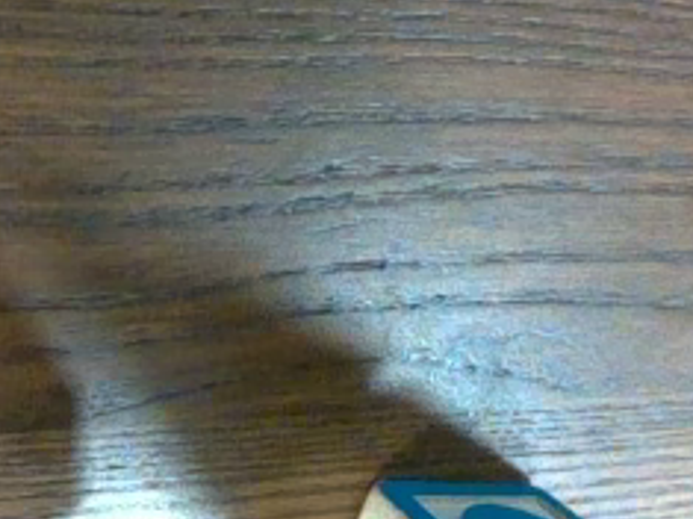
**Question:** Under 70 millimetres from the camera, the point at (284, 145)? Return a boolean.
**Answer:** false

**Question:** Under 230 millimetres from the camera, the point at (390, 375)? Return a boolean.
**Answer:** true

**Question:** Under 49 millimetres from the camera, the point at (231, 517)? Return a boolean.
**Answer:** false

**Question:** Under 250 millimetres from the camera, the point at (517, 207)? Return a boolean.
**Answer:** true

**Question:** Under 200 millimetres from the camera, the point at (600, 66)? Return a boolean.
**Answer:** true

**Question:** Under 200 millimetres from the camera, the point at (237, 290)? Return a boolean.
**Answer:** true

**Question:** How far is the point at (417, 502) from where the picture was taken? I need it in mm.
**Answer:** 120 millimetres

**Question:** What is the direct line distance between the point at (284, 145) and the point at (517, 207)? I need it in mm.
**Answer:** 34 millimetres

